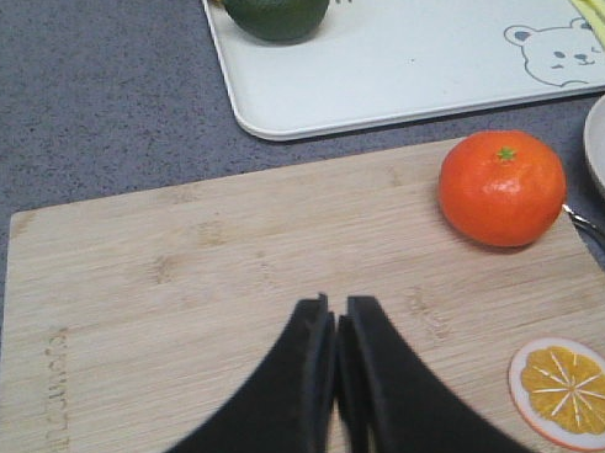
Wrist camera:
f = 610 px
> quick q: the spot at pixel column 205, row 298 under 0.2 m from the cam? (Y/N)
N
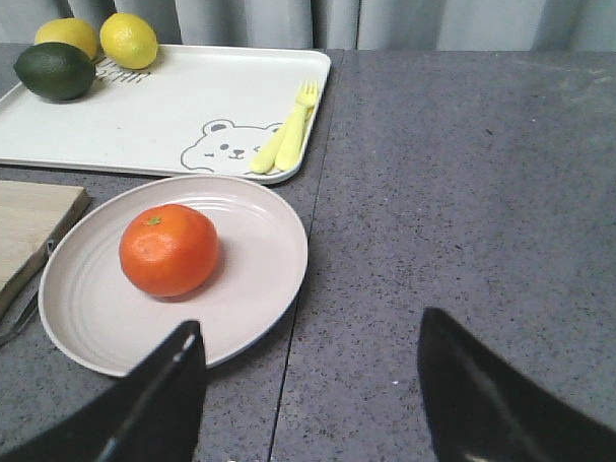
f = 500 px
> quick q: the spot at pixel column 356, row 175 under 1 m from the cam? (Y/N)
Y
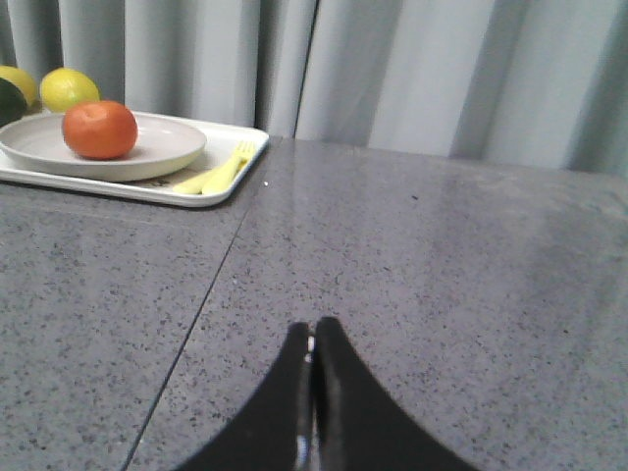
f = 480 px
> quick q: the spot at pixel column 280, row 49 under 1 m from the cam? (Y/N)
Y
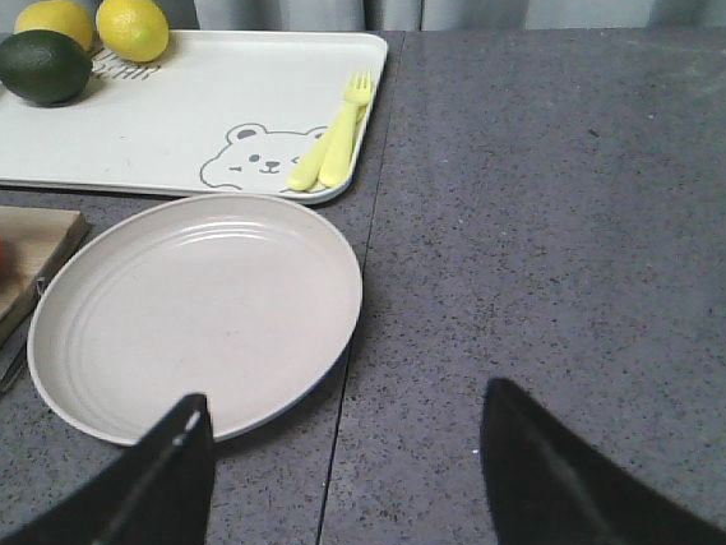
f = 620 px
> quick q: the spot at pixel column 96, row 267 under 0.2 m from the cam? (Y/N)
N
